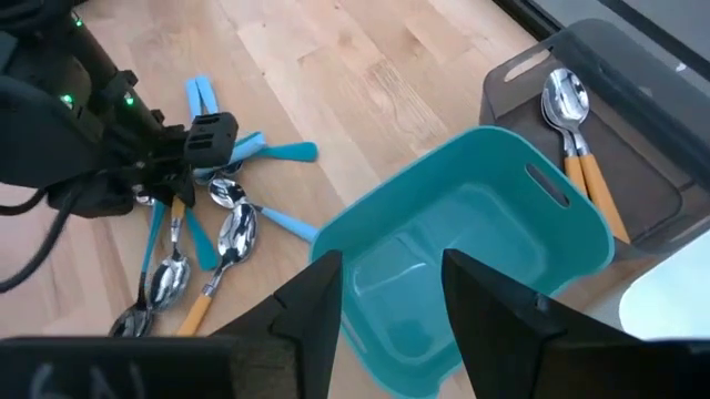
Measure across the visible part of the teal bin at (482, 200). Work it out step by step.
Physical span ≈ 20.7 cm
Edges: (346, 336), (560, 173)
Apparent span = √((560 - 346)² + (336 - 173)²) = 269 px
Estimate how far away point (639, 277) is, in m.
0.25
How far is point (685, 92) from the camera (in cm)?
30.7
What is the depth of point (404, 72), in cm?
43.1
